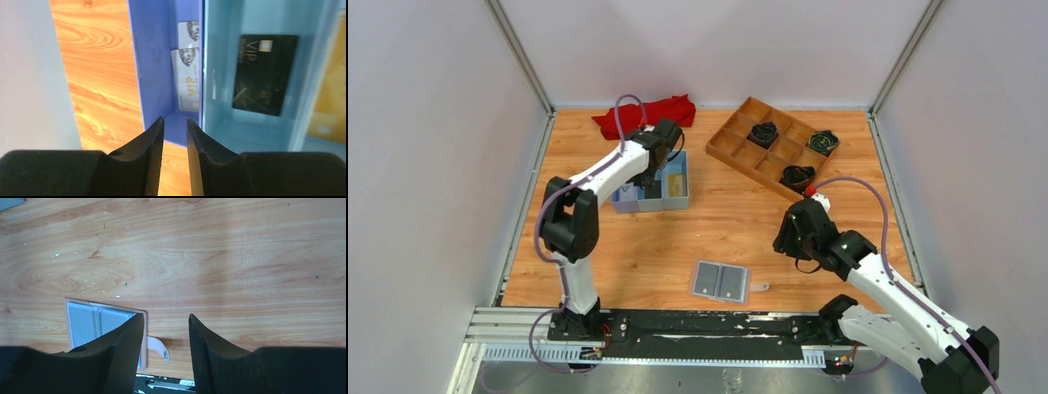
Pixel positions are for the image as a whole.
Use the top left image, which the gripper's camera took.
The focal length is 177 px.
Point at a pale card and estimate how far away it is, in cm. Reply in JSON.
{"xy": [186, 79], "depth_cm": 23.7}
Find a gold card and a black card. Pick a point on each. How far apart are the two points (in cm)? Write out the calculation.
Gold card: pixel (330, 102), depth ≈ 16.8 cm
Black card: pixel (264, 73), depth ≈ 18.7 cm
Difference across the image ≈ 6.3 cm
Depth difference = 18.7 - 16.8 = 1.9 cm
Straight-line distance = √(difference across the image² + depth difference²) = √(6.3² + 1.9²) = 6.6 cm
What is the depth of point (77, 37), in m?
0.32
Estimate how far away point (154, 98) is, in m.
0.22
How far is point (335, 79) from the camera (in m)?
0.16
